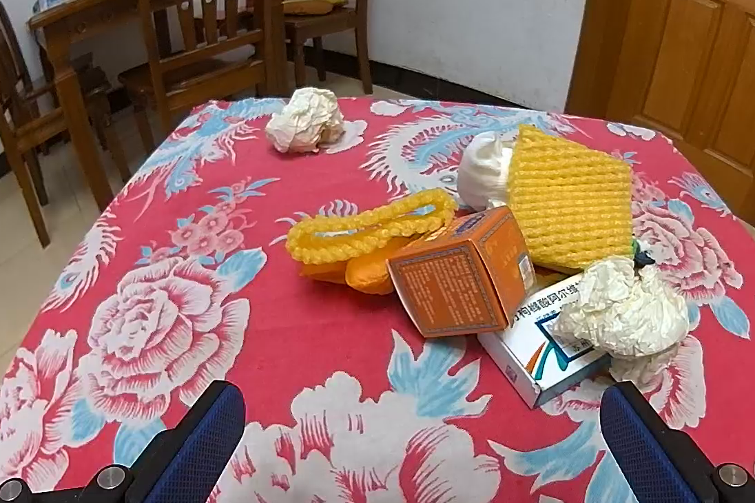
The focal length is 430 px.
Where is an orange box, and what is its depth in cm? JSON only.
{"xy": [464, 280], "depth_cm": 17.9}
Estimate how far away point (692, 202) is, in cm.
34.4
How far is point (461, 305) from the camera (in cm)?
18.6
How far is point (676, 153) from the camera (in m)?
0.42
